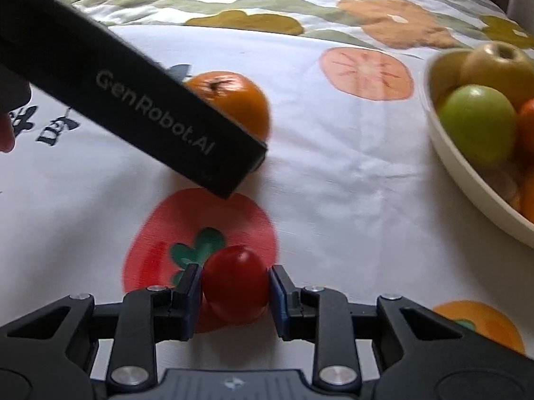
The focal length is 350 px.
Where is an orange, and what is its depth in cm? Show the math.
Pixel: (233, 99)
Endpoints: (203, 72), (270, 122)
Size in the image = √((270 - 203)² + (122 - 72)²) = 84 px
Actual size ≈ 4.8 cm
Distance = focal length × actual size / size in the image = 350 × 4.8 / 84 = 20.0 cm
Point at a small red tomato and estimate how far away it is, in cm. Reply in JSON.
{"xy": [236, 289], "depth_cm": 12.8}
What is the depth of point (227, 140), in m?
0.104
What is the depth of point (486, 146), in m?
0.168
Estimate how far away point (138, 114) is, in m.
0.091
